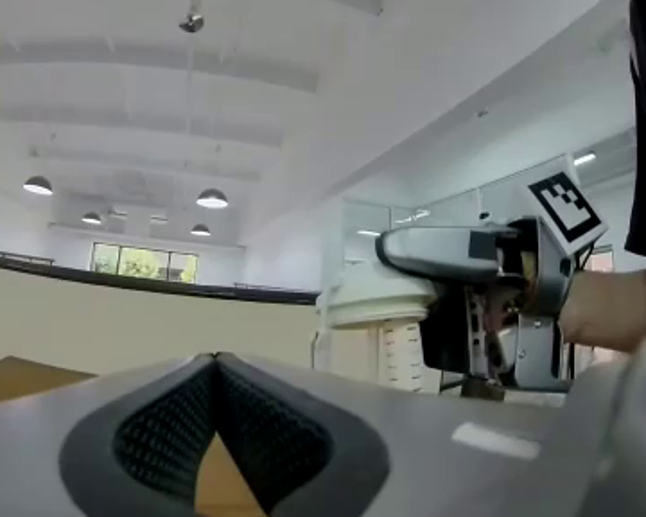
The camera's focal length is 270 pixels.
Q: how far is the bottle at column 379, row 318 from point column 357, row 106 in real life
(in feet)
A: 9.9
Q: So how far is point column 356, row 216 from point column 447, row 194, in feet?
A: 4.9
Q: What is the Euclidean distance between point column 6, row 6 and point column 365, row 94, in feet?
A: 13.4
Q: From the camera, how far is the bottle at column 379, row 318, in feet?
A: 0.6
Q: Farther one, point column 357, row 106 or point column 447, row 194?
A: point column 447, row 194
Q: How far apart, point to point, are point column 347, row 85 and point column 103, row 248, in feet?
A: 18.4
